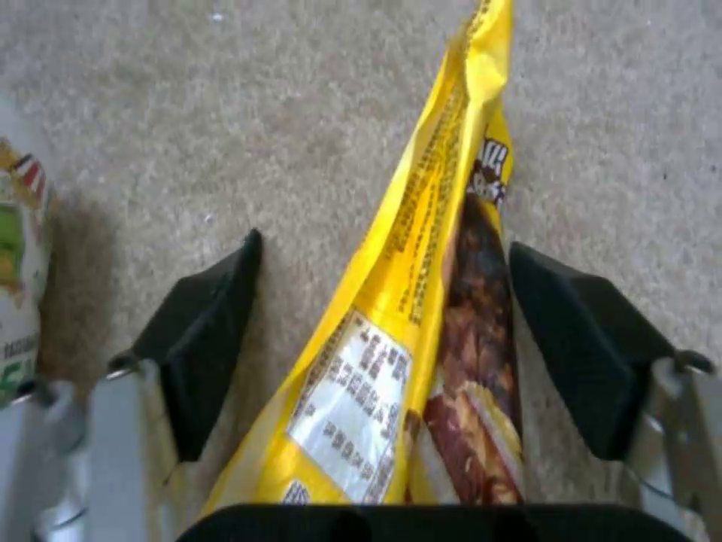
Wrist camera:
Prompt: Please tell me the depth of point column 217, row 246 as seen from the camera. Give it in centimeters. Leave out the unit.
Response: 13.3

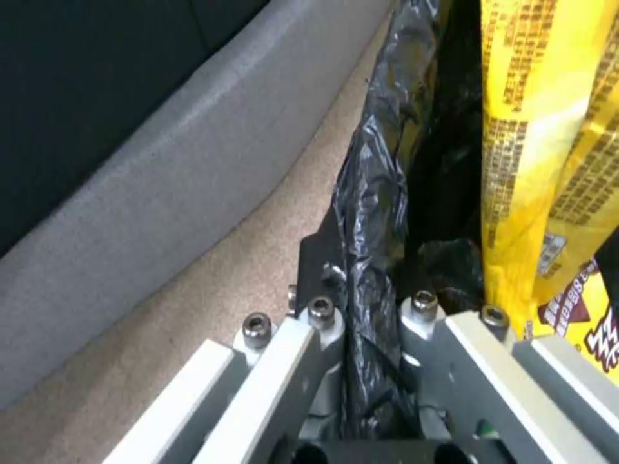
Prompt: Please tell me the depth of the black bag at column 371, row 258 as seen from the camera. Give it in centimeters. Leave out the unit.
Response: 10.4

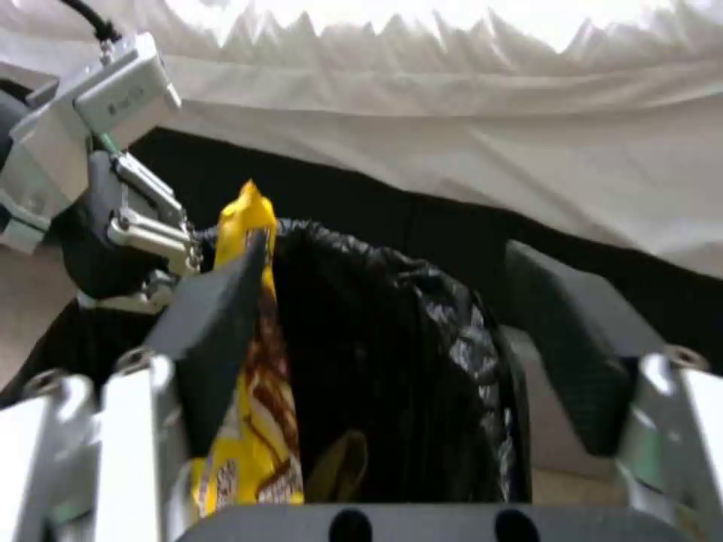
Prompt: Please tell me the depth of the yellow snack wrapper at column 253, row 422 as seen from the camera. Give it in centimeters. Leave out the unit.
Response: 23.7

